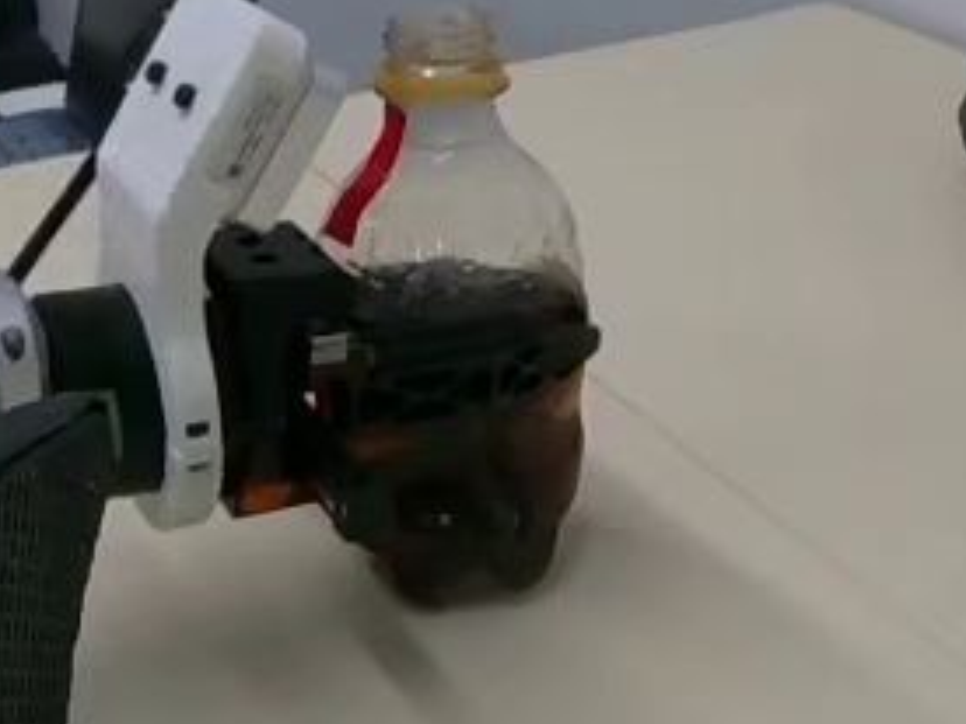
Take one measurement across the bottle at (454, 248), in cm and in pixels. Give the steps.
True size ~ 15.4 cm
Opposite edges: (446, 8), (468, 599)
Apparent size = sqrt((468 - 446)**2 + (599 - 8)**2) = 591 px
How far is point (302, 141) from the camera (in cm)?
29.0
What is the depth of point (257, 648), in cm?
34.0
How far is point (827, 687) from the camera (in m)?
0.330
